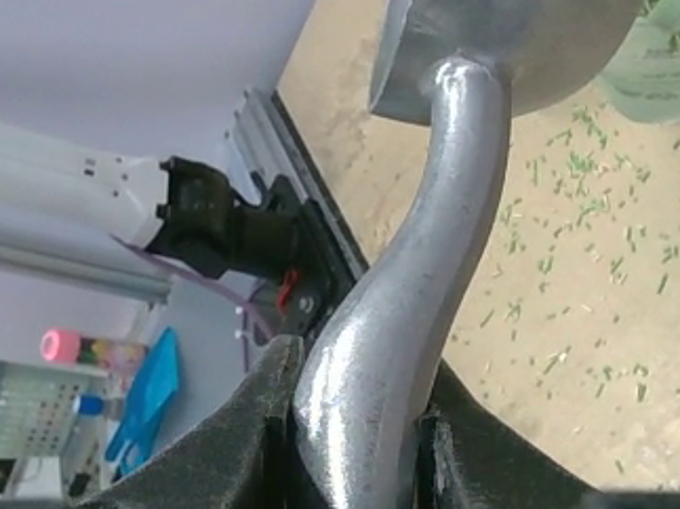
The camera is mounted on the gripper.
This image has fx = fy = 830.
The distance between the lens and the spot at [617, 274] is 17.8 inches.
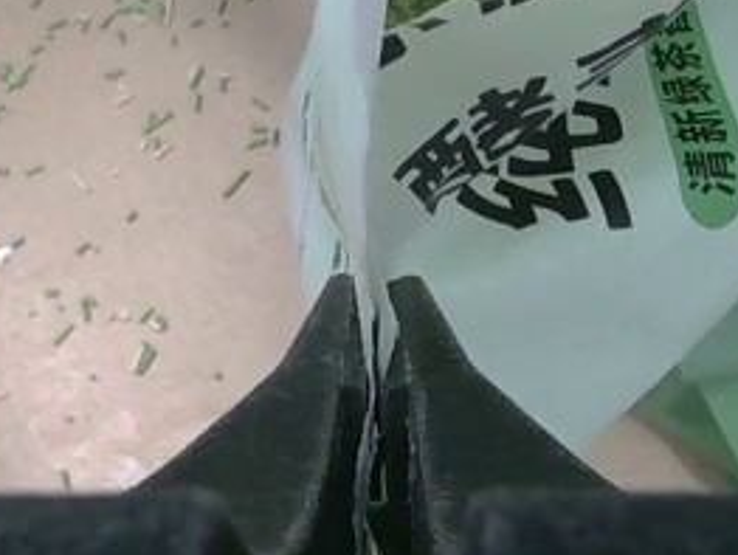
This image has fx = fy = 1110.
The distance between the lens and the spot at [164, 249] is 13.0 inches.
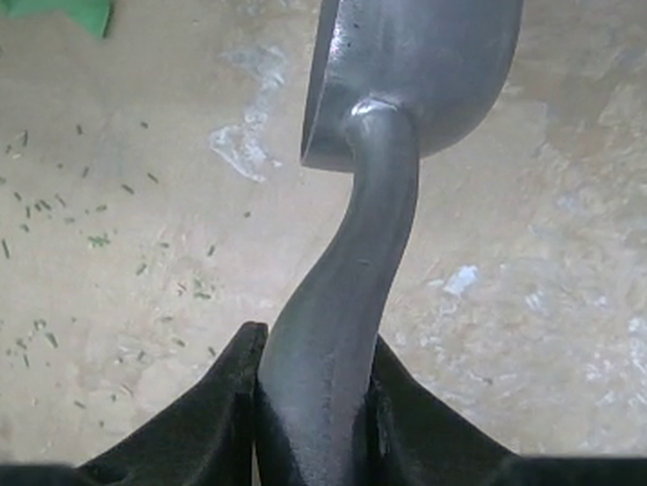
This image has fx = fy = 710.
The distance between the lens and the spot at [600, 69] is 10.0 inches.
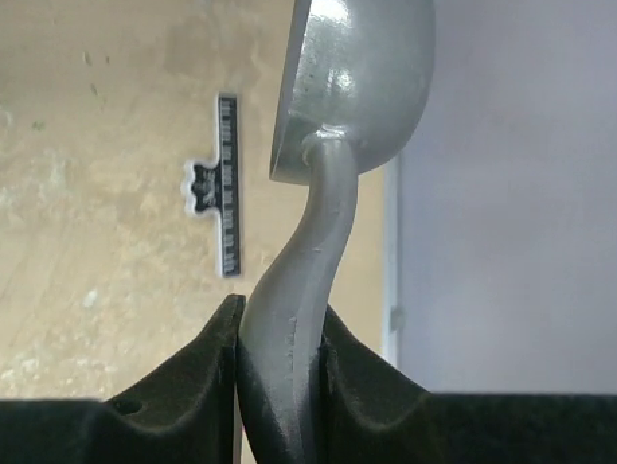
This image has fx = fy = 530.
The distance between the lens and the spot at [537, 322] is 13.4 inches.
